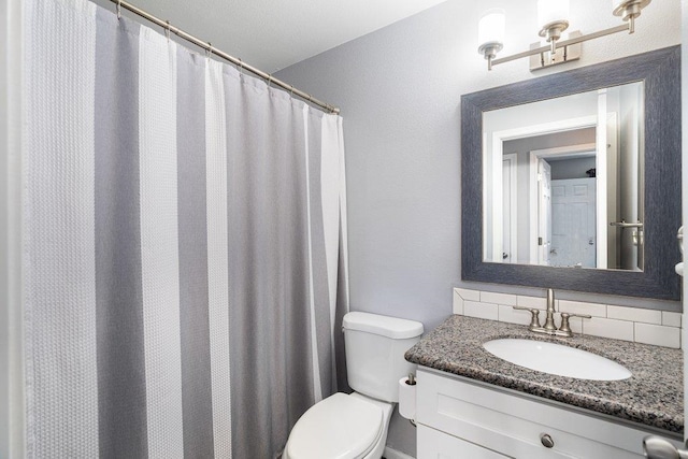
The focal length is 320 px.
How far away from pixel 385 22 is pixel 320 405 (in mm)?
1930

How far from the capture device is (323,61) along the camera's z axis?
6.37 ft

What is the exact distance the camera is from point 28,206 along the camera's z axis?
0.80 meters

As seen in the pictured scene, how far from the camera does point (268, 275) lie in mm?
1411

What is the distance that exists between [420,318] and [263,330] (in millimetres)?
774

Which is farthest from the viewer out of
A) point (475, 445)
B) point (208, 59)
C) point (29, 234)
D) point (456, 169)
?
point (456, 169)

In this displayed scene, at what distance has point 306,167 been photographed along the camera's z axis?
1611 millimetres

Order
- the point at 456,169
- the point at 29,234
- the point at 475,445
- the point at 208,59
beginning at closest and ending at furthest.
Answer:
the point at 29,234 < the point at 475,445 < the point at 208,59 < the point at 456,169

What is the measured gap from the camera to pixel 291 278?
1.54 metres

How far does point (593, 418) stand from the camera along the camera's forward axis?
2.63ft

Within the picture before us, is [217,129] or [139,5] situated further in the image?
[139,5]

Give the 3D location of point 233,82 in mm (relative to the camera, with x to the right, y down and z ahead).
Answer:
(-446, -596, 1277)

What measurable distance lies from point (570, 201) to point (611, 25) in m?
0.66

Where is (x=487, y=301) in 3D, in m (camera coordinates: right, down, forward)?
(0.64, 0.32, 1.41)

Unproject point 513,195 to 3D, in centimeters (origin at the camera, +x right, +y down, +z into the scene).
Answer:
(74, -15, 138)

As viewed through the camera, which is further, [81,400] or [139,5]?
[139,5]

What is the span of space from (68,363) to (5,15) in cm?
89

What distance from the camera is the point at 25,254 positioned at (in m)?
0.80

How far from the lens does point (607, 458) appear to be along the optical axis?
0.79 meters

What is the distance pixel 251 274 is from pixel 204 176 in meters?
0.44

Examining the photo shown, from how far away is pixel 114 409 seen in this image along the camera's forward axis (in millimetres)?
961

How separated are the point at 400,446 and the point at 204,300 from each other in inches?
52.1
